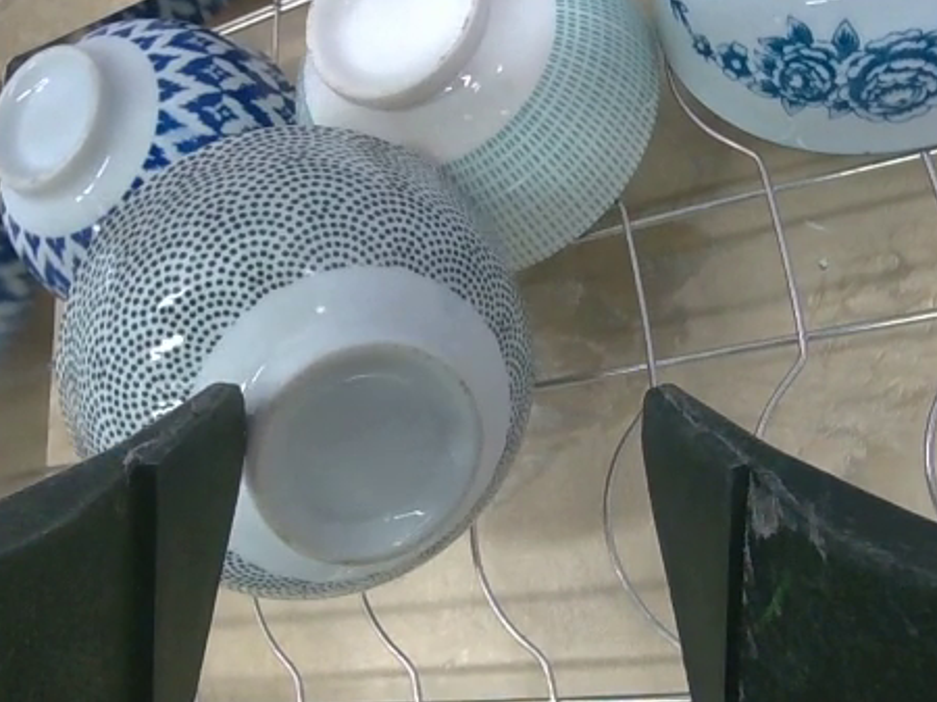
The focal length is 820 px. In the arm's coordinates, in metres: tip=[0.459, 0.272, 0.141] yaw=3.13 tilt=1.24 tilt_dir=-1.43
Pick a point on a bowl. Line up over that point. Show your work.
Bowl: pixel (307, 265)
Where the gripper would land: (458, 409)
Offset right in the image ≈ -0.024 m
Offset up in the image ≈ 0.027 m
Image right, in the arm's axes = (cos(yaw), sin(yaw)) = (cos(3.13), sin(3.13)) = (-1.000, 0.012)
Image up, in the arm's axes = (-sin(yaw), cos(yaw)) = (-0.012, -1.000)
Move = offset right × image right + offset up × image up = -0.024 × (-1.000, 0.012) + 0.027 × (-0.012, -1.000) = (0.024, -0.027) m
Target = tip + move = (0.459, 0.272) + (0.024, -0.027) = (0.483, 0.245) m
Distance to move = √(0.024² + (-0.027)²) = 0.036 m
Already lined up (within 0.02 m)? 0.036 ≥ 0.02, so no
